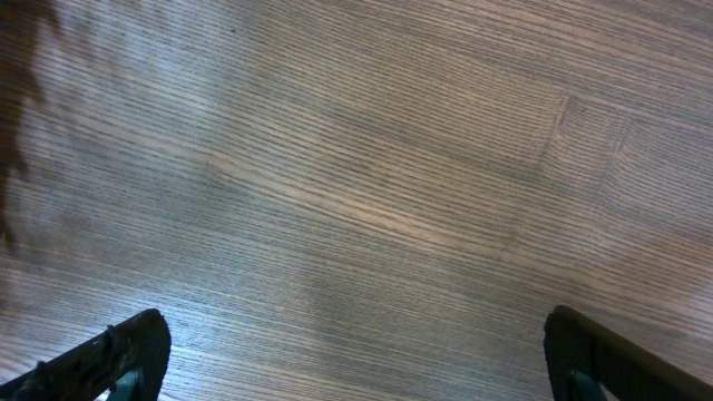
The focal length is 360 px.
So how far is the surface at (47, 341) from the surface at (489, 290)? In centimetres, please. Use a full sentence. The real-world distance between the surface at (47, 341) and the surface at (489, 290) is approximately 23.9 centimetres.
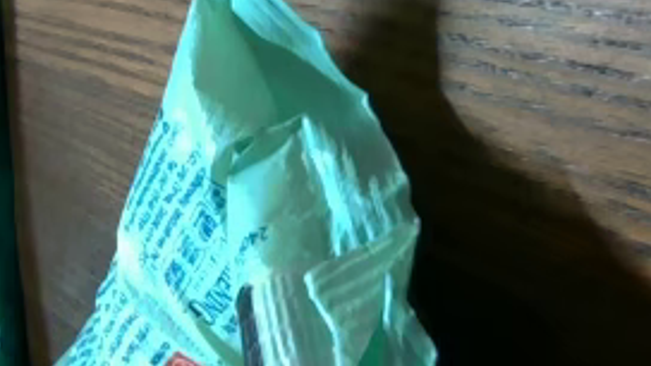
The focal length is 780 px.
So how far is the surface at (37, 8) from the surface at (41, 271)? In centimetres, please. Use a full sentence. The real-world distance between the surface at (37, 8) and the surface at (41, 271) is approximately 6.8 centimetres.
